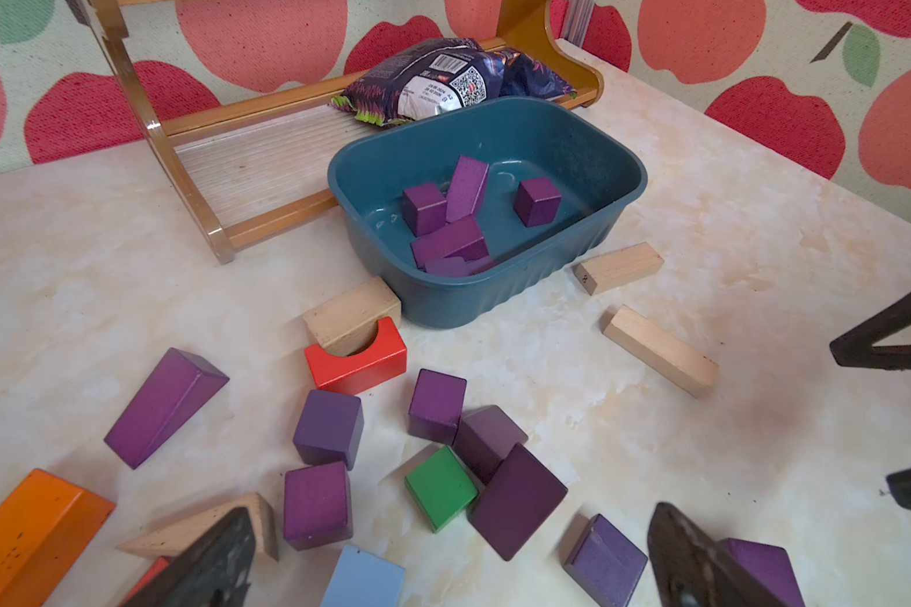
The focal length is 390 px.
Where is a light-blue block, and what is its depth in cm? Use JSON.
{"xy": [359, 595], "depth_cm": 16.8}
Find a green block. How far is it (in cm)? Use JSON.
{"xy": [442, 493], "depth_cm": 20.9}
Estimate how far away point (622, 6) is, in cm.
64.7
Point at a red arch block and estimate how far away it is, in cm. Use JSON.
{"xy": [357, 361], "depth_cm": 23.8}
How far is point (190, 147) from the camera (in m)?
0.386
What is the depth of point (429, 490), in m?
0.210
